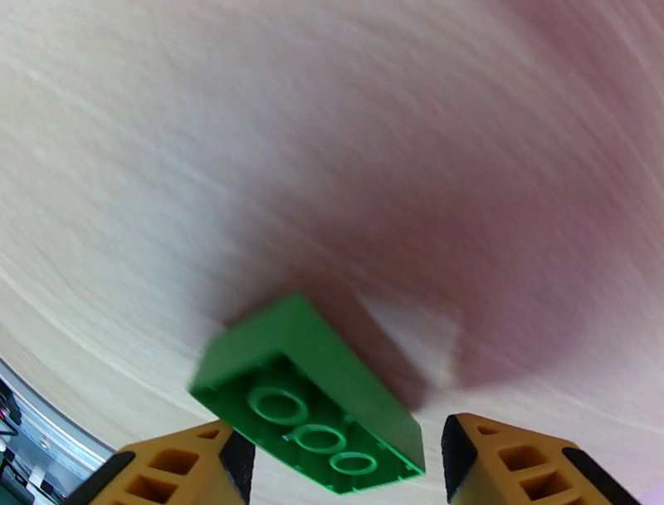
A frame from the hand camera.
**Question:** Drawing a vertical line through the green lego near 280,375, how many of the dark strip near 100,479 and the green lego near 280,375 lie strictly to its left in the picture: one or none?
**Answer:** one

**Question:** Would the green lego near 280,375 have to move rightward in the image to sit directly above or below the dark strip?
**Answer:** no

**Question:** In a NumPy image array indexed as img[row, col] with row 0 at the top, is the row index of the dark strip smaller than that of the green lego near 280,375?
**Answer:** no

